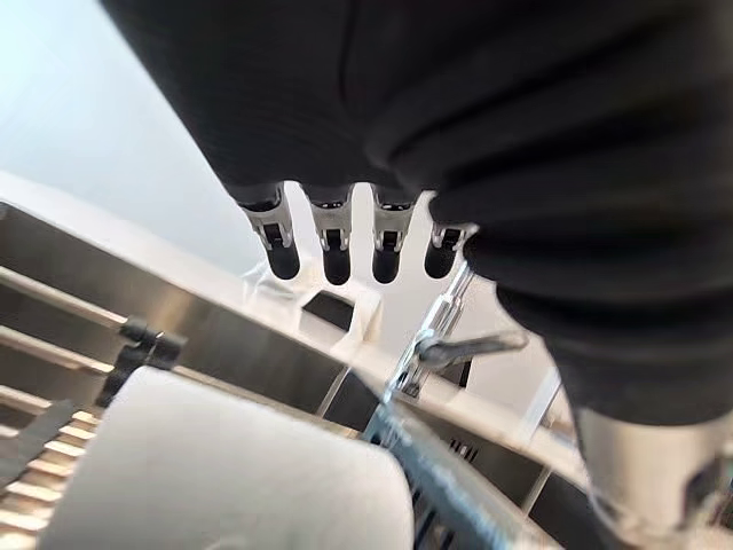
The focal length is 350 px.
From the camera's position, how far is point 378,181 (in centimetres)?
9.3

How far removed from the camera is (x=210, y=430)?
101 mm

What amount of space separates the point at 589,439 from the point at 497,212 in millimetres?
79

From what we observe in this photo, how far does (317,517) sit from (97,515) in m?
0.053

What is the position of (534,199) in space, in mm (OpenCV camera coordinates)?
(27, -13, 57)

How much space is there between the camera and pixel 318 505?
0.323ft

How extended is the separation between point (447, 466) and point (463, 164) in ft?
0.517

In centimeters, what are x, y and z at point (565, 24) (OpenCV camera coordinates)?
(2.3, -3.0, 4.1)

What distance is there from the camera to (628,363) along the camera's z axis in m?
0.068

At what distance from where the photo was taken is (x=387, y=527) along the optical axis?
0.337ft

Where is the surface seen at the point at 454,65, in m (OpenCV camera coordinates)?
(0.012, -0.031, 0.050)

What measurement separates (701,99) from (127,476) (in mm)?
134

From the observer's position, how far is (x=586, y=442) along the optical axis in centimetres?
10.1

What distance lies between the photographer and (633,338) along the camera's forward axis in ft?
0.205

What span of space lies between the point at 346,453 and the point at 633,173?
10.8cm

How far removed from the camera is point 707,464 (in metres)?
0.083

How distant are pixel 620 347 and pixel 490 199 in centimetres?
3.7

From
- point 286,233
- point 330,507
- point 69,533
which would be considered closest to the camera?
point 69,533

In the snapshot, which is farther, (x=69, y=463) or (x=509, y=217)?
(x=69, y=463)

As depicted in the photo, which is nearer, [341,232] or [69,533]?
[69,533]

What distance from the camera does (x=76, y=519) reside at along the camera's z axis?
79mm

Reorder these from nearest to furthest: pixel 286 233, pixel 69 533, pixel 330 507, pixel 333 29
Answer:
pixel 333 29, pixel 69 533, pixel 330 507, pixel 286 233

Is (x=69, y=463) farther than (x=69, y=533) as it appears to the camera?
Yes
